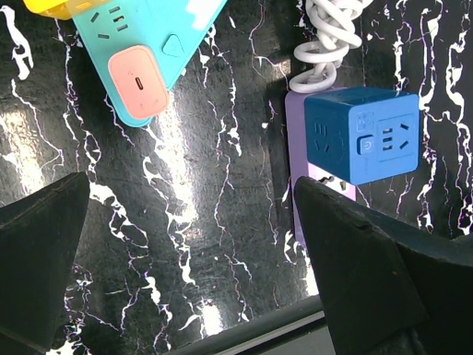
To come at the purple power strip from its side facing away from the gripper, should you approach it from its left or right, in the camera's view?
=> right
Which way does the blue cube socket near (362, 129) travel if it's shoved inward, toward the photo's middle, right or left?
=> left
